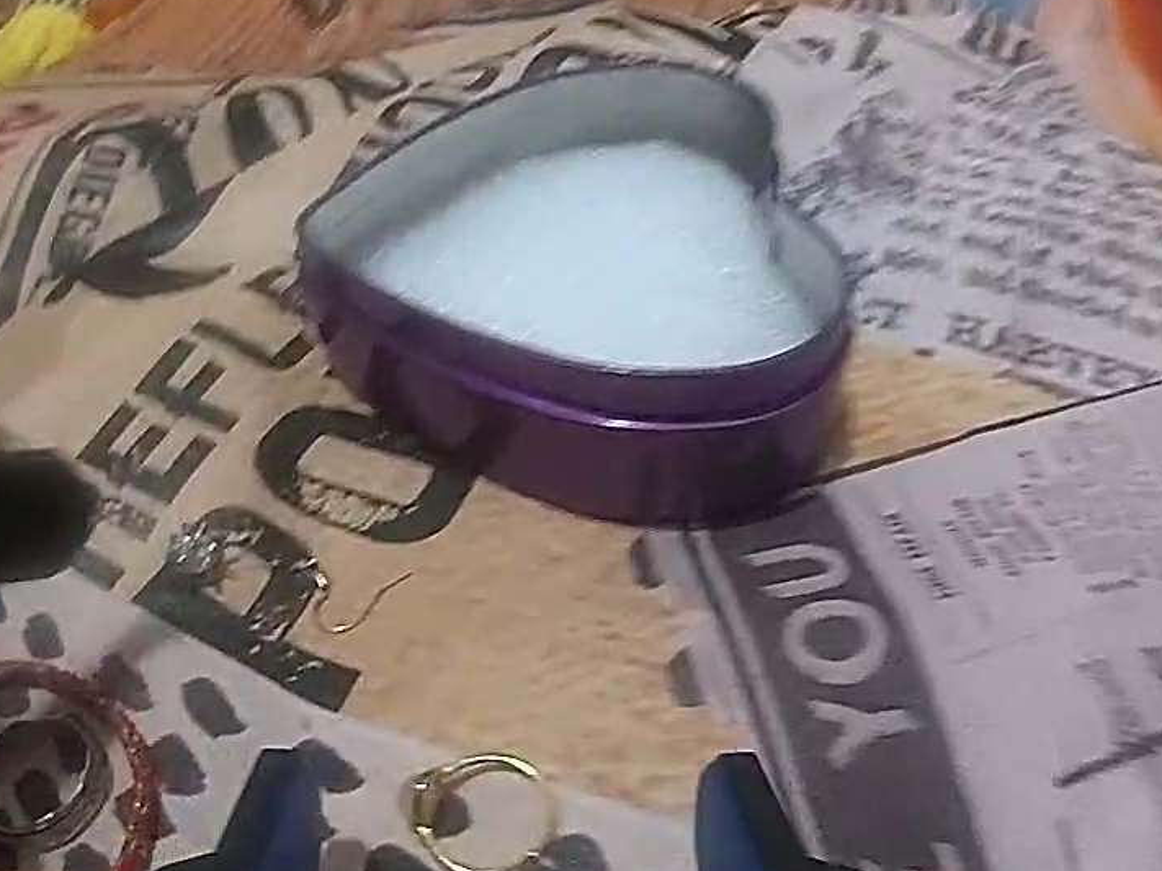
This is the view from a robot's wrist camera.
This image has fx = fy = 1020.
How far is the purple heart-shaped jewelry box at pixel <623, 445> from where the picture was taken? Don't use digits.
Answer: Sixteen centimetres
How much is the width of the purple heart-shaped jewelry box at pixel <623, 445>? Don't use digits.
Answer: Nine centimetres
